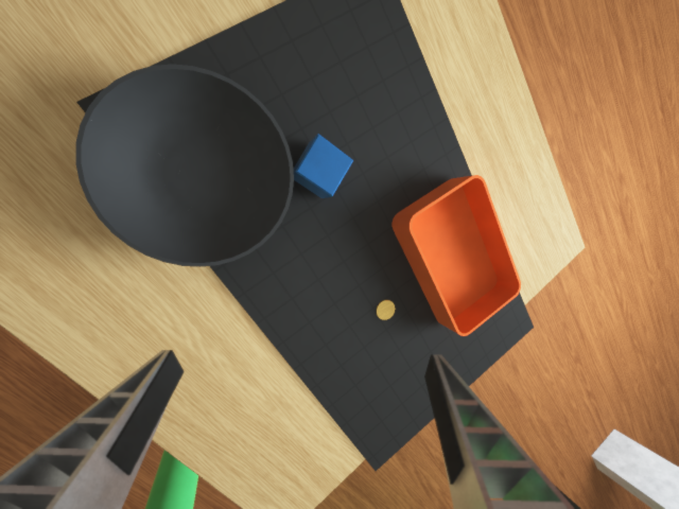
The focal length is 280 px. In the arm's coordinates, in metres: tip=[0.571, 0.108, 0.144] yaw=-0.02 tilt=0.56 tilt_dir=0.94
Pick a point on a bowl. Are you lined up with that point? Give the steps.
Bowl: at (184, 165)
Spot straight below the gripper: (266, 271)
Offset right in the picture ≈ -0.065 m
Offset up in the picture ≈ 0.096 m
Picture right, in the arm's axes = (cos(yaw), sin(yaw)) = (cos(-0.02), sin(-0.02)) = (1.000, -0.020)
Picture up, in the arm's axes = (-sin(yaw), cos(yaw)) = (0.020, 1.000)
Move = offset right × picture right + offset up × picture up = -0.065 × (1.000, -0.020) + 0.096 × (0.020, 1.000) = (-0.063, 0.097) m
New position = tip + move = (0.571, 0.108) + (-0.063, 0.097) = (0.508, 0.205) m
Length of the move = √((-0.063)² + 0.097²) = 0.116 m
Lined up (within 0.02 m)? 0.116 ≥ 0.02, so no
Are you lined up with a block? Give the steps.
Block: at (321, 167)
Spot straight below the gripper: (266, 271)
Offset right in the picture ≈ 0.045 m
Offset up in the picture ≈ 0.096 m
Picture right, in the arm's axes = (cos(yaw), sin(yaw)) = (cos(-0.02), sin(-0.02)) = (1.000, -0.020)
Picture up, in the arm's axes = (-sin(yaw), cos(yaw)) = (0.020, 1.000)
Move = offset right × picture right + offset up × picture up = 0.045 × (1.000, -0.020) + 0.096 × (0.020, 1.000) = (0.047, 0.095) m
New position = tip + move = (0.571, 0.108) + (0.047, 0.095) = (0.618, 0.203) m
Length of the move = √(0.047² + 0.095²) = 0.106 m
Lined up (within 0.02 m)? 0.106 ≥ 0.02, so no
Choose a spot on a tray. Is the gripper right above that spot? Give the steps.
Tray: at (458, 252)
Spot straight below the gripper: (266, 271)
Offset right in the picture ≈ 0.226 m
Offset up in the picture ≈ 0.011 m
Picture right, in the arm's axes = (cos(yaw), sin(yaw)) = (cos(-0.02), sin(-0.02)) = (1.000, -0.020)
Picture up, in the arm's axes = (-sin(yaw), cos(yaw)) = (0.020, 1.000)
Move = offset right × picture right + offset up × picture up = 0.226 × (1.000, -0.020) + 0.011 × (0.020, 1.000) = (0.226, 0.006) m
New position = tip + move = (0.571, 0.108) + (0.226, 0.006) = (0.797, 0.114) m
Length of the move = √(0.226² + 0.006²) = 0.226 m
Lined up (within 0.02 m)? 0.226 ≥ 0.02, so no
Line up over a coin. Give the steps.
Coin: at (385, 310)
Spot straight below the gripper: (266, 271)
Offset right in the picture ≈ 0.130 m
Offset up in the picture ≈ -0.052 m
Picture right, in the arm's axes = (cos(yaw), sin(yaw)) = (cos(-0.02), sin(-0.02)) = (1.000, -0.020)
Picture up, in the arm's axes = (-sin(yaw), cos(yaw)) = (0.020, 1.000)
Move = offset right × picture right + offset up × picture up = 0.130 × (1.000, -0.020) + (-0.052) × (0.020, 1.000) = (0.129, -0.055) m
New position = tip + move = (0.571, 0.108) + (0.129, -0.055) = (0.700, 0.053) m
Length of the move = √(0.129² + (-0.055)²) = 0.140 m
Lined up before the move (within 0.02 m)? 0.140 ≥ 0.02, so no
